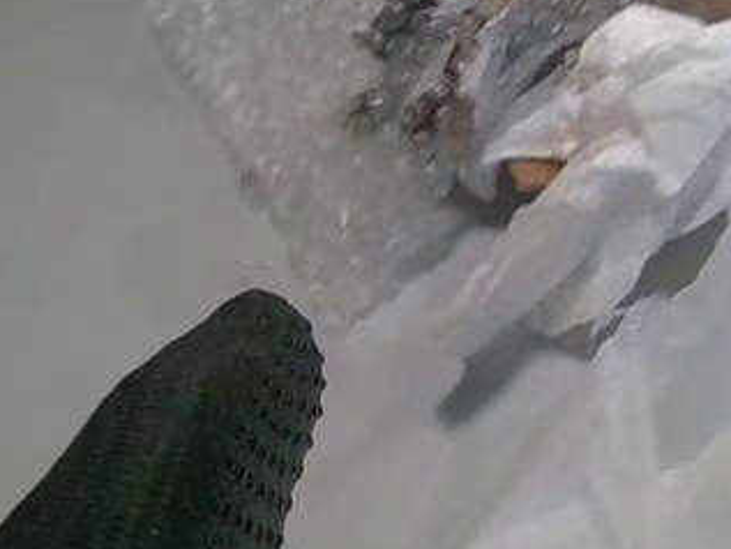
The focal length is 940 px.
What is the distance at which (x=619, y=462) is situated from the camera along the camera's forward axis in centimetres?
15.8

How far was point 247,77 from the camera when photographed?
0.31 meters

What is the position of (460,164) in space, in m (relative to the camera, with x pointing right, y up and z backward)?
(0.022, 0.026, -0.217)

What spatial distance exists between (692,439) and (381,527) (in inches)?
2.40

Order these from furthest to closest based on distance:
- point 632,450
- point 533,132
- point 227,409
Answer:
1. point 533,132
2. point 632,450
3. point 227,409

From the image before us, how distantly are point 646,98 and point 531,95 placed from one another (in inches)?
1.29

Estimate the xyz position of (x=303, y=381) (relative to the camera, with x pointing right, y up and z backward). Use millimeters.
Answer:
(-6, -11, -102)

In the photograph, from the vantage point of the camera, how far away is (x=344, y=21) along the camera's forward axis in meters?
0.28

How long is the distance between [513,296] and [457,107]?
51 millimetres

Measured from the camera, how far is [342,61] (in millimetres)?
267

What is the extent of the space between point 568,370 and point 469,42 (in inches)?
3.46

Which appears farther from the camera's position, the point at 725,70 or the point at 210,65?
the point at 210,65

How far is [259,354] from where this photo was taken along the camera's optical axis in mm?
91

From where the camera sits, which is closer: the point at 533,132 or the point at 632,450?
the point at 632,450

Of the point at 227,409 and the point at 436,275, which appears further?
the point at 436,275

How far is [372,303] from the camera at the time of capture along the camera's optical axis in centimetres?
22.3

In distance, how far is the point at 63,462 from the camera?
7.8 cm

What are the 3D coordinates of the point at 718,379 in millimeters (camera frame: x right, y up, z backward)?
(63, -19, -162)

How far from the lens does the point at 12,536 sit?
0.233ft

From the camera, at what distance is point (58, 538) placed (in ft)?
0.22

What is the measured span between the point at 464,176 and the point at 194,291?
0.09 m

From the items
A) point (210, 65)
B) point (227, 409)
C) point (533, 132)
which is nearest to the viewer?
point (227, 409)

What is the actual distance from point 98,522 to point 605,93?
0.16 m
